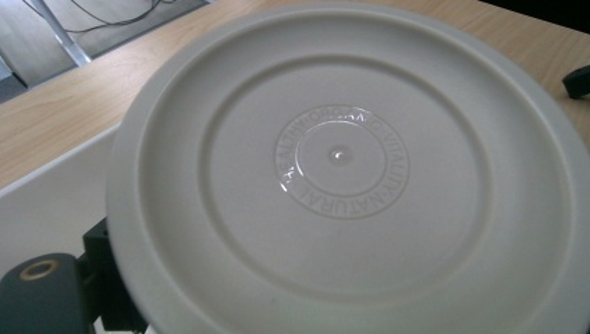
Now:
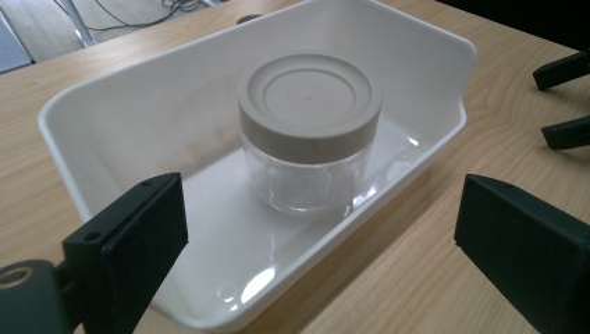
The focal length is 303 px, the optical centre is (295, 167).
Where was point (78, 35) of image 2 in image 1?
[58, 40]
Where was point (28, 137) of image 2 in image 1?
out of view
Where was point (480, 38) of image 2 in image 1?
[493, 33]
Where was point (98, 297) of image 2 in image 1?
on the gripper
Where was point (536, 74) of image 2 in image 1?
[567, 82]
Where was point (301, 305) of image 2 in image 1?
out of view
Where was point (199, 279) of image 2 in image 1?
out of view
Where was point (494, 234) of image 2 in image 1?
on the gripper
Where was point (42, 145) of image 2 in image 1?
out of view
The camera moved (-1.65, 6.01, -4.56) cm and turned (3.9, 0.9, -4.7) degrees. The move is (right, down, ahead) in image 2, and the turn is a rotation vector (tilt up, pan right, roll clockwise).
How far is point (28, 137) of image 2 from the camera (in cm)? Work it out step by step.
In image 1: out of view, so can't triangulate
Depth by eye ≈ 27.1 cm
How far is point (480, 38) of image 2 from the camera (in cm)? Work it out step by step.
In image 1: (493, 33)
Lens distortion: small
Without the rotation = (493, 33) rotated by (-3.9, -0.9, 4.7) degrees = (491, 74)
Parallax in y = 74 - 38 = 36 px
Pixels from centre = 74 - 167 = -93 px
Depth = (focal length × move down - pixels from centre × move ahead) / parallax = (303 × 6.01 - (-93) × (-4.56)) / 36 = (1821.03 - 424.08) / 36 = 1396.95 / 36 = 38.8 cm
